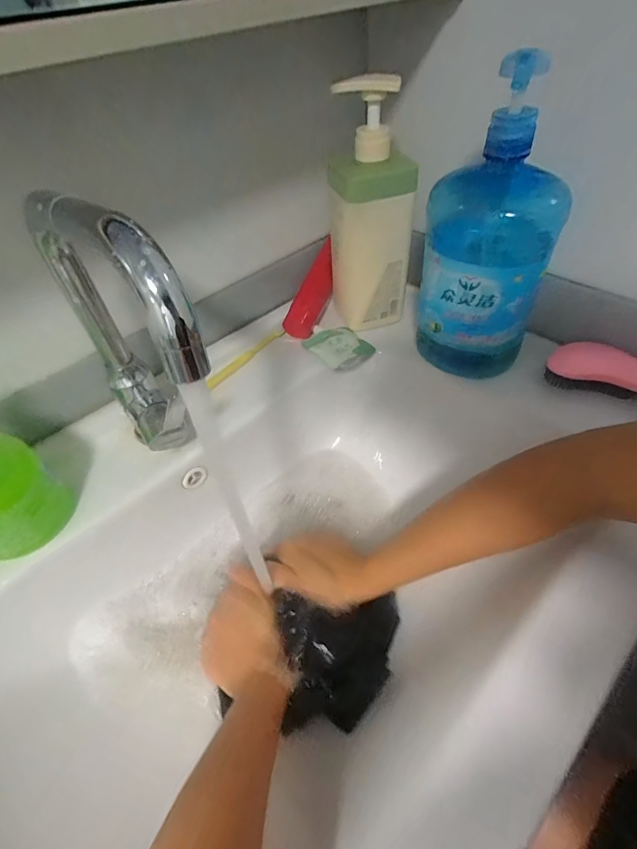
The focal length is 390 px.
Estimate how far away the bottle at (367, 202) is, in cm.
44.0
